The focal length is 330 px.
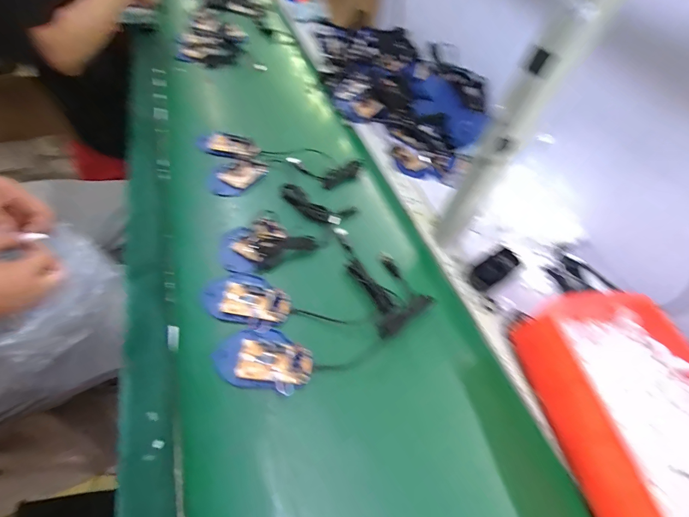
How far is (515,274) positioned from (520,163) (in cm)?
25.4

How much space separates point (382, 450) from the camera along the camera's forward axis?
40.5 cm

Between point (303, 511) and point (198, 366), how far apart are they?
0.19 m

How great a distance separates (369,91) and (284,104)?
0.40 meters

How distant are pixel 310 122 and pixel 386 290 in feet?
2.99

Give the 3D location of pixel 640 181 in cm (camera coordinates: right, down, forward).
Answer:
(54.0, -14.0, 60.9)

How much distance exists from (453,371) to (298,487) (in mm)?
227

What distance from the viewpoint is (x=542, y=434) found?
38.6 centimetres

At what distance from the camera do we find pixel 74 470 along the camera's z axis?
0.87 meters

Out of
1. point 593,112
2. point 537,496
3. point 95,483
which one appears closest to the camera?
point 537,496

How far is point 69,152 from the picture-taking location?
5.334 feet

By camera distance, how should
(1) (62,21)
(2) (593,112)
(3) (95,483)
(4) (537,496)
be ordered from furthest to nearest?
(3) (95,483), (1) (62,21), (2) (593,112), (4) (537,496)

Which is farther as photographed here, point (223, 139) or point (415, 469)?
point (223, 139)

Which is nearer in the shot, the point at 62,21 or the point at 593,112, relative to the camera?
the point at 593,112

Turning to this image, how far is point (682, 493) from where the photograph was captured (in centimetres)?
36.3

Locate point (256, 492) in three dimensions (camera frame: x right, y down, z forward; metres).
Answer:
(-0.092, 0.245, 0.350)

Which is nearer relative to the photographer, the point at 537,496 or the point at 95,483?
the point at 537,496

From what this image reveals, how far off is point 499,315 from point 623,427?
18.9 cm

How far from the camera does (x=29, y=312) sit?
404 millimetres

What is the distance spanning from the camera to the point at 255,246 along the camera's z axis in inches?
19.08

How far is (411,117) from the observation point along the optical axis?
75.0cm

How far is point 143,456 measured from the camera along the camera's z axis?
0.32m

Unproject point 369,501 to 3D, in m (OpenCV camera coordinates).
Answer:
(0.028, 0.276, 0.379)
